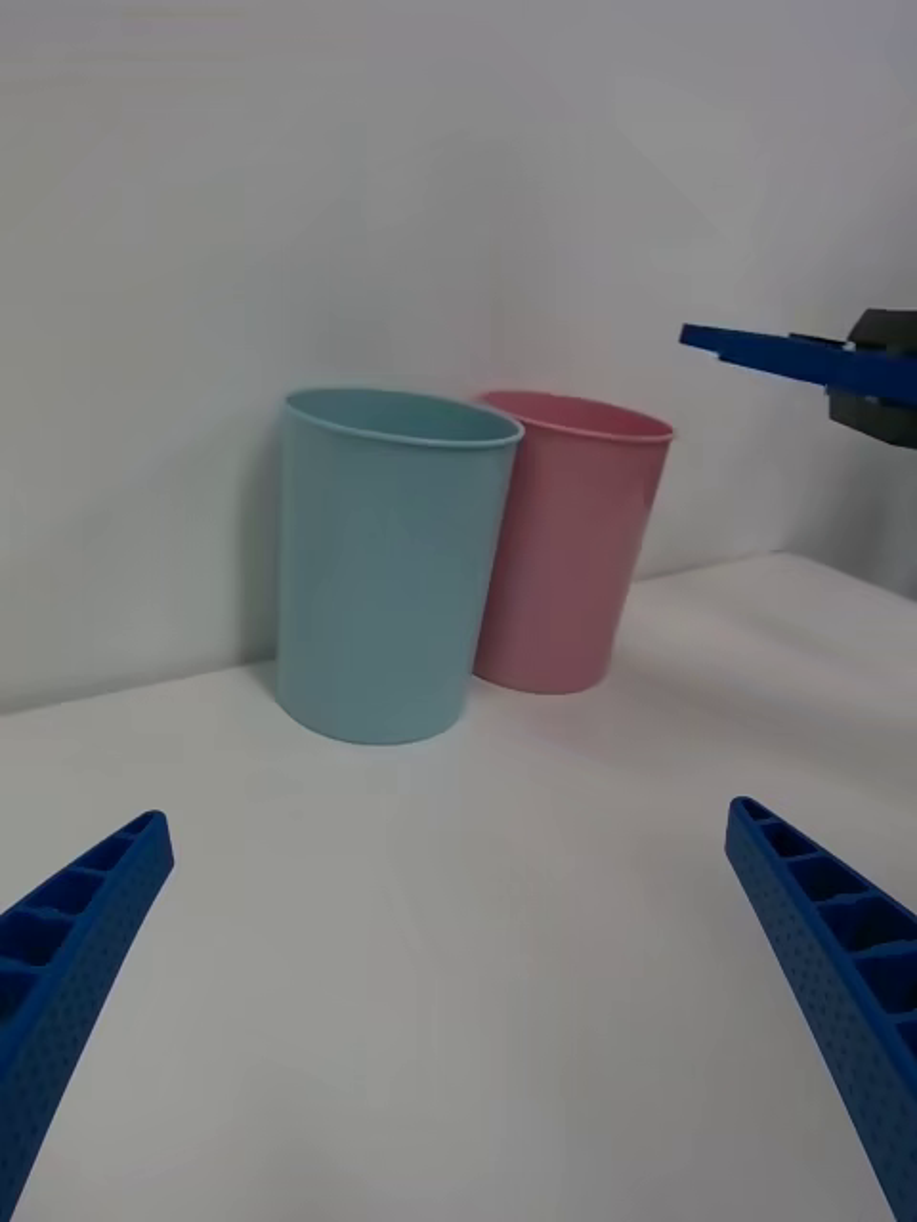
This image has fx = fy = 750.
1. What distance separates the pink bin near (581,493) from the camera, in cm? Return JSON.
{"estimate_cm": 54.3}
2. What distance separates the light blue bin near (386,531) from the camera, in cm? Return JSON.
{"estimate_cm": 45.2}
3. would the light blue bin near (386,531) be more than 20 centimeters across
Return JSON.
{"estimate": false}
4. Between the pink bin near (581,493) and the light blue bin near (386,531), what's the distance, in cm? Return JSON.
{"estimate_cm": 16.5}
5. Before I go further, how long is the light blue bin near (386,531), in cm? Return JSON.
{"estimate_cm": 26.3}
